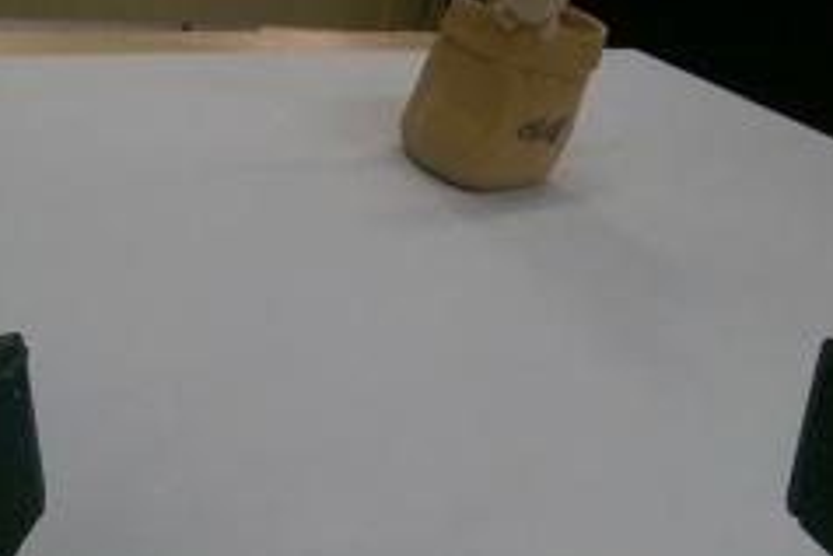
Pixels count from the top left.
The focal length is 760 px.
[request] How much jaw opening does the tan pouch-like cup require? Measure in centimeters. Return JSON.
[reply] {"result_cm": 7.5}
[request] I want to know how far the tan pouch-like cup is from the camera. Measure in centimeters. Return JSON.
[reply] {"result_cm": 33.4}
